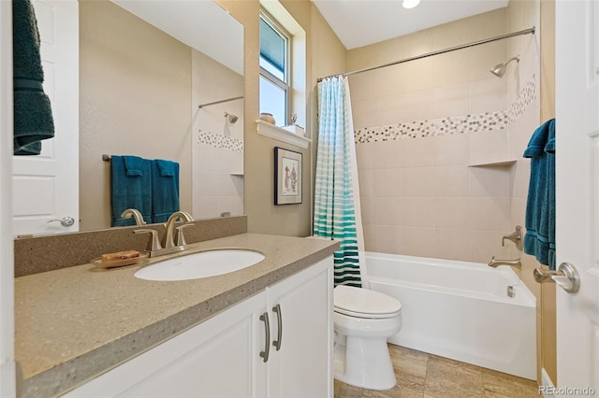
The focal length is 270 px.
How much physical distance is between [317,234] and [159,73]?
157cm

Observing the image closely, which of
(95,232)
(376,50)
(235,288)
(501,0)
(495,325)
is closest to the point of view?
(235,288)

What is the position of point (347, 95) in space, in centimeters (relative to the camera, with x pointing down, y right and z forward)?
(-88, 41, 230)

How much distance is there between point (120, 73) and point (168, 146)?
306mm

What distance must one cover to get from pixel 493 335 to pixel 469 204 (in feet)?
3.74

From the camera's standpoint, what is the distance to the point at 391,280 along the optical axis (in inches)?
87.3

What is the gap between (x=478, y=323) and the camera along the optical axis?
1.79 meters

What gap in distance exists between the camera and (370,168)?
2893 millimetres

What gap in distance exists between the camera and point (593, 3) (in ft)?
1.95

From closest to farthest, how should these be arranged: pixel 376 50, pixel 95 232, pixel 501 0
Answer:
1. pixel 95 232
2. pixel 501 0
3. pixel 376 50

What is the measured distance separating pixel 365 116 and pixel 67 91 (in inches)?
102

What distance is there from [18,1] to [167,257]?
76 cm

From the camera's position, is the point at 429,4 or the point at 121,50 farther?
the point at 429,4

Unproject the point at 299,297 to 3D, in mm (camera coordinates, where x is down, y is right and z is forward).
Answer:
(349, -2, 957)

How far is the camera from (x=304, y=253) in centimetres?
103

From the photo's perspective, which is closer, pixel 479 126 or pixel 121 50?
pixel 121 50

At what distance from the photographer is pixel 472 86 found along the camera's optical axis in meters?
2.43

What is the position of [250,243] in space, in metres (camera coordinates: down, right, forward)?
(0.21, -0.23, 1.26)

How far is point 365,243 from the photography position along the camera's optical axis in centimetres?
293

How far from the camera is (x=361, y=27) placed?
8.45 ft

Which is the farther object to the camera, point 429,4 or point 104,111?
point 429,4

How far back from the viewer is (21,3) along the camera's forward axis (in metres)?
0.54

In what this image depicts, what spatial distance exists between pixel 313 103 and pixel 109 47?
1657 mm
